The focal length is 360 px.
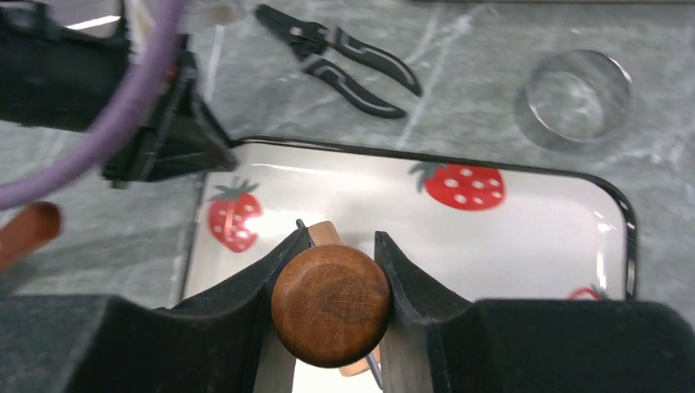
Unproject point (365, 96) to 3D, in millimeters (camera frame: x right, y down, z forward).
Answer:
(10, -87, 313)

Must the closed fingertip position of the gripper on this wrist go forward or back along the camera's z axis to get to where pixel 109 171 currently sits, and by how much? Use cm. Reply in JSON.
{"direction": "forward", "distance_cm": 6.8}

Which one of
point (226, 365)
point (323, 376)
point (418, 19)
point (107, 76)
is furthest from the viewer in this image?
point (418, 19)

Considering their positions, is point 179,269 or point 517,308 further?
point 179,269

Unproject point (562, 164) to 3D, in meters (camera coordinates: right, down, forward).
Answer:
(0.180, -0.026, 0.305)

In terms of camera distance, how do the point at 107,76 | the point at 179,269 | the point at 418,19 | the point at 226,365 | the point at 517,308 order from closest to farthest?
the point at 517,308 → the point at 226,365 → the point at 107,76 → the point at 179,269 → the point at 418,19

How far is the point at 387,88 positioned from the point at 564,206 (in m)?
0.18

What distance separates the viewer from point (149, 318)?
0.04 meters

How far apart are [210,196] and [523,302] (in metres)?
0.31

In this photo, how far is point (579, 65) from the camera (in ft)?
1.05

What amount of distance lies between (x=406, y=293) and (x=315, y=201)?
0.23m

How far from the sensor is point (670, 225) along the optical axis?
0.29m

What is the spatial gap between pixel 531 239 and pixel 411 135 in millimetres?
133

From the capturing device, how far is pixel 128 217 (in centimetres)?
31.6

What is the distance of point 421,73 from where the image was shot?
0.33 meters

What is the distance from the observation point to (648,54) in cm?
31.8

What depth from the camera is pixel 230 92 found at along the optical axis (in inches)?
13.03

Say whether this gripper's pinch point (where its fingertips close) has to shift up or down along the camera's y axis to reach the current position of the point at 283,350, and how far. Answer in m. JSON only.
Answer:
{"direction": "down", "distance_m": 0.026}

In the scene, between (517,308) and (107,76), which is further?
(107,76)

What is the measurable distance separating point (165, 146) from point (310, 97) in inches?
5.32

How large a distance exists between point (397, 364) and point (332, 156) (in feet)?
0.81

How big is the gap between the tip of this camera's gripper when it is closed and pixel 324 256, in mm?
58

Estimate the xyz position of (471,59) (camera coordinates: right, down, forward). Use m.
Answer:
(0.108, -0.125, 0.325)

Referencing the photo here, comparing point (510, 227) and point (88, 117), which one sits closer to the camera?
point (88, 117)

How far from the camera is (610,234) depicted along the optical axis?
287 millimetres

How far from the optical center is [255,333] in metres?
0.08

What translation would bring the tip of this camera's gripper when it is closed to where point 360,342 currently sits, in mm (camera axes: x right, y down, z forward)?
(7, 17, -65)
